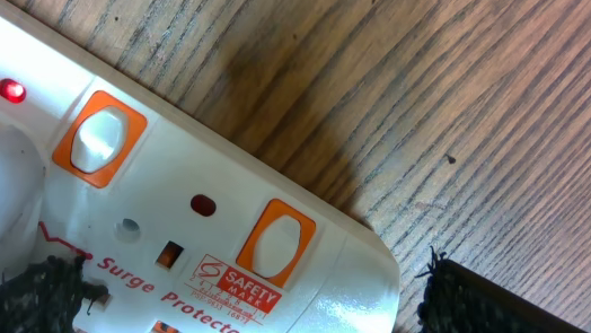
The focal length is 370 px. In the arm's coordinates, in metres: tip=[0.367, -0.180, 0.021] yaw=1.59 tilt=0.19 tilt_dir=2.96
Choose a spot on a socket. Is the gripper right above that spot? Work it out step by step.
Socket: at (234, 213)
Where the gripper would land: (252, 264)
Error right in the image ≈ -0.005 m
Error up in the image ≈ 0.014 m
Image right, in the arm's axes = (cos(yaw), sin(yaw)) = (cos(1.59), sin(1.59)) = (-0.019, 1.000)
Image up, in the arm's axes = (-sin(yaw), cos(yaw)) = (-1.000, -0.019)
Move = error right × image right + error up × image up = -0.005 × (-0.019, 1.000) + 0.014 × (-1.000, -0.019) = (-0.014, -0.005) m
Target = tip + move = (0.367, -0.180) + (-0.014, -0.005) = (0.353, -0.185) m
Distance to move = √((-0.014)² + (-0.005)²) = 0.015 m
Lined up (within 0.02 m)? 0.015 < 0.02, so yes
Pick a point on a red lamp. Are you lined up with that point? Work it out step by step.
Red lamp: at (11, 89)
Where the gripper would land: (252, 264)
Error right in the image ≈ -0.059 m
Error up in the image ≈ 0.048 m
Image right, in the arm's axes = (cos(yaw), sin(yaw)) = (cos(1.59), sin(1.59)) = (-0.019, 1.000)
Image up, in the arm's axes = (-sin(yaw), cos(yaw)) = (-1.000, -0.019)
Move = error right × image right + error up × image up = -0.059 × (-0.019, 1.000) + 0.048 × (-1.000, -0.019) = (-0.047, -0.060) m
Target = tip + move = (0.367, -0.180) + (-0.047, -0.060) = (0.320, -0.240) m
Distance to move = √((-0.047)² + (-0.060)²) = 0.076 m
Lined up (within 0.02 m)? 0.076 ≥ 0.02, so no
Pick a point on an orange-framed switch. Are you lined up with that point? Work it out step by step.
Orange-framed switch: at (99, 137)
Where the gripper would land: (252, 264)
Error right in the image ≈ -0.039 m
Error up in the image ≈ 0.036 m
Image right, in the arm's axes = (cos(yaw), sin(yaw)) = (cos(1.59), sin(1.59)) = (-0.019, 1.000)
Image up, in the arm's axes = (-sin(yaw), cos(yaw)) = (-1.000, -0.019)
Move = error right × image right + error up × image up = -0.039 × (-0.019, 1.000) + 0.036 × (-1.000, -0.019) = (-0.035, -0.040) m
Target = tip + move = (0.367, -0.180) + (-0.035, -0.040) = (0.332, -0.220) m
Distance to move = √((-0.035)² + (-0.040)²) = 0.053 m
Lined up (within 0.02 m)? 0.053 ≥ 0.02, so no
